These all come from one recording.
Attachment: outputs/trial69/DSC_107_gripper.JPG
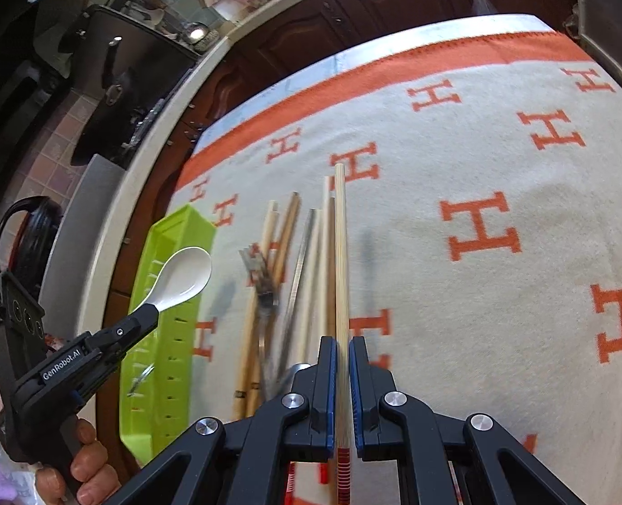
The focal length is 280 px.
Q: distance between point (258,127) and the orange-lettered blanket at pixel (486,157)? ~31.8 cm
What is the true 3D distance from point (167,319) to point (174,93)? ~65.2 cm
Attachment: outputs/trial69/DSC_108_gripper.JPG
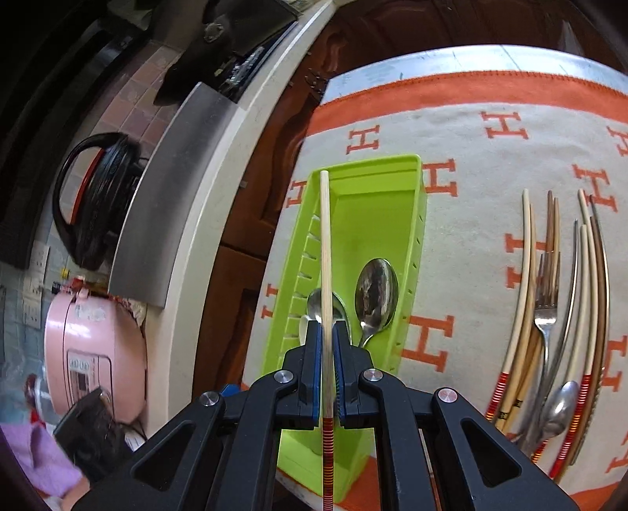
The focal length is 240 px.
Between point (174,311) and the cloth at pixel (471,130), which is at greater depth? point (174,311)
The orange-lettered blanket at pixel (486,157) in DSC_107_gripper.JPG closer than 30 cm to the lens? yes
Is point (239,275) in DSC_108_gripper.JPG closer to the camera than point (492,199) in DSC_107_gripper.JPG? no
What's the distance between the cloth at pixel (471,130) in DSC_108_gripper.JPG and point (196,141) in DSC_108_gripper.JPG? ~36.8 cm
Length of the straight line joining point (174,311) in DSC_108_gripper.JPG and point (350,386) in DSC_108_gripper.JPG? ~26.6 cm
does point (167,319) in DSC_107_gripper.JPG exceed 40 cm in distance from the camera no
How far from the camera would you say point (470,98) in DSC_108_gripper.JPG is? ~19.1 cm
